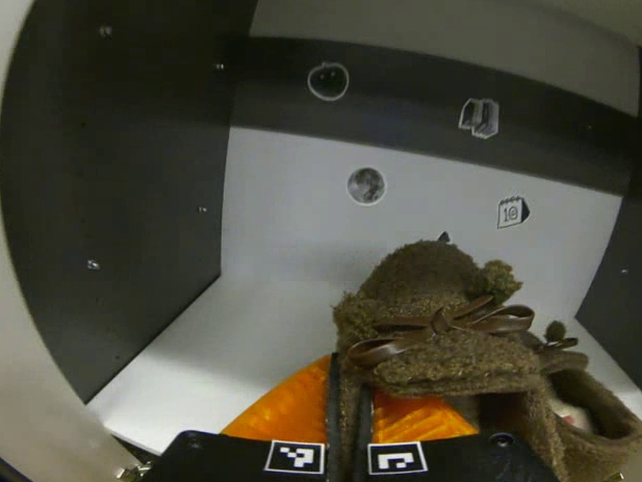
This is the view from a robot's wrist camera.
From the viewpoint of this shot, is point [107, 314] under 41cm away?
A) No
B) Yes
B)
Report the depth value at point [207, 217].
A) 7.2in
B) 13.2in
B)
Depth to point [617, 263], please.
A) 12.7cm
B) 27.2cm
B)
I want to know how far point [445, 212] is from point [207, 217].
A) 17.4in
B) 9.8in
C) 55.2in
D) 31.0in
B)
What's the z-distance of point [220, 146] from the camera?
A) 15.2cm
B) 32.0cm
B)
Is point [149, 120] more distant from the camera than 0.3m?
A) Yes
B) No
B)
